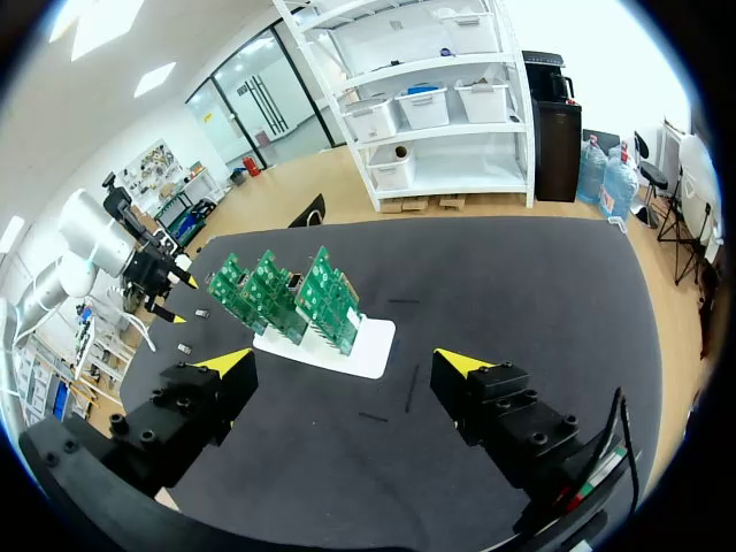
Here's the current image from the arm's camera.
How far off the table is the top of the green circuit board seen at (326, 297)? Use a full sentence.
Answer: The top of the green circuit board seen at (326, 297) is 140 millimetres above the table.
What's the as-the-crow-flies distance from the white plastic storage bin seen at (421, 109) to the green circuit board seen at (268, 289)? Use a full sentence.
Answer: From the white plastic storage bin seen at (421, 109) to the green circuit board seen at (268, 289) it is 1305 millimetres.
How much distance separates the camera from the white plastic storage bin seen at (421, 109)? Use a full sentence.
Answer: From where the picture was taken, the white plastic storage bin seen at (421, 109) is about 1087 millimetres away.
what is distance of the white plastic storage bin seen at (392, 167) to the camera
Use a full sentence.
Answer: The distance between the lens and the white plastic storage bin seen at (392, 167) is 1438 millimetres.
